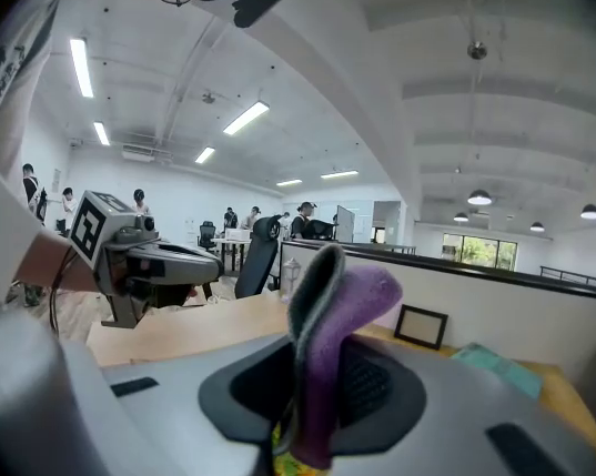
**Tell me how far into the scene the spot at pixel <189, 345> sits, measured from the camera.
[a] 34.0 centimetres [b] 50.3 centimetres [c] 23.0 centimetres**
[a] 34.0 centimetres

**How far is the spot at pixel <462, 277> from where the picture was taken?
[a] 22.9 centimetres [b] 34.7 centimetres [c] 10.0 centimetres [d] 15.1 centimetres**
[b] 34.7 centimetres

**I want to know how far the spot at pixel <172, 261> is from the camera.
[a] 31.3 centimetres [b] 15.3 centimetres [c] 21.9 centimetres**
[b] 15.3 centimetres

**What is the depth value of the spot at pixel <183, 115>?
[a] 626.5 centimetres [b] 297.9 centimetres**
[b] 297.9 centimetres

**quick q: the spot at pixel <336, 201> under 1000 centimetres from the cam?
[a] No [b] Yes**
[b] Yes

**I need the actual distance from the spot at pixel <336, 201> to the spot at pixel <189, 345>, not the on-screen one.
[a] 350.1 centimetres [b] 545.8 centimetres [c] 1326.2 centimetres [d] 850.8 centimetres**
[b] 545.8 centimetres

